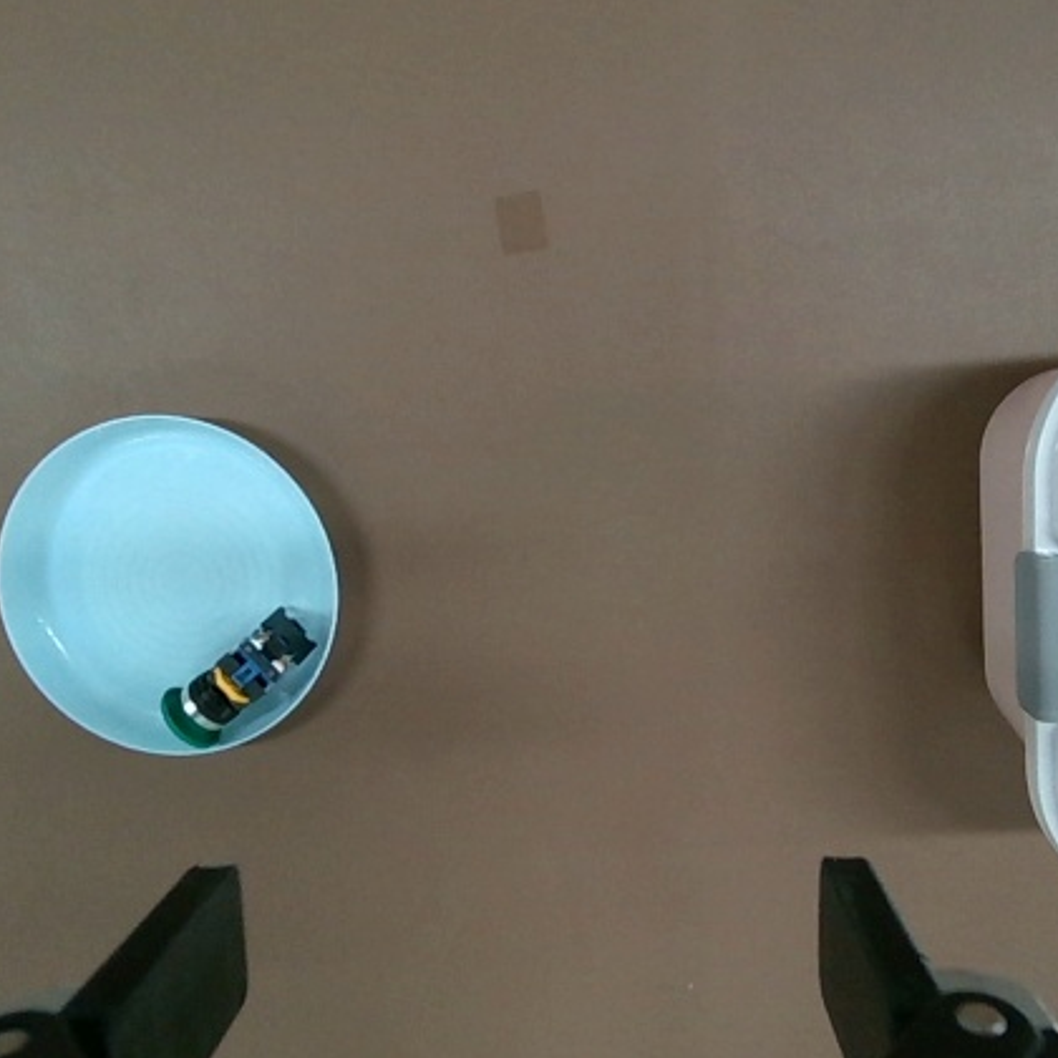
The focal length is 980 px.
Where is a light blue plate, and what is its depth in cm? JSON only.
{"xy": [157, 535], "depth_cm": 53.5}
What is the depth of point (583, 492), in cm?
52.1
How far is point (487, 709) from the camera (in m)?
0.54
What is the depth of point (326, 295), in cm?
51.2
